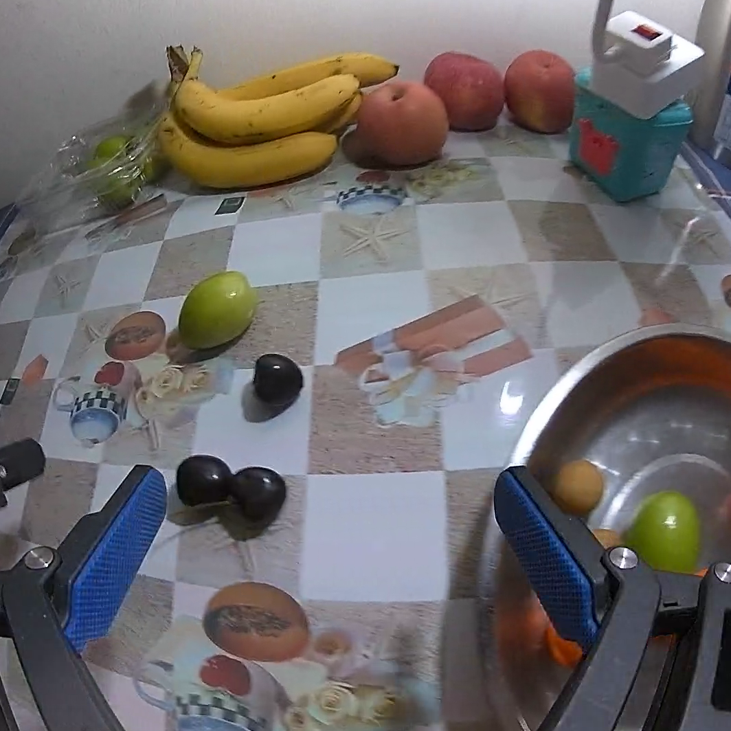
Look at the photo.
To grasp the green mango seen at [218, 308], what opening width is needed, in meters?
approx. 0.054 m
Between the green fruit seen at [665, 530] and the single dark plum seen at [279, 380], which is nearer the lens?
the green fruit
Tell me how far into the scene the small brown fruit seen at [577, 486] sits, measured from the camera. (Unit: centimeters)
approx. 15.2 cm
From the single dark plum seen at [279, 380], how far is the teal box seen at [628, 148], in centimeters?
approx. 28.4 cm
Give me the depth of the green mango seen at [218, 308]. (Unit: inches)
approx. 9.1 in
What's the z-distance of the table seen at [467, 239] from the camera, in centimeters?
approx. 25.7 cm
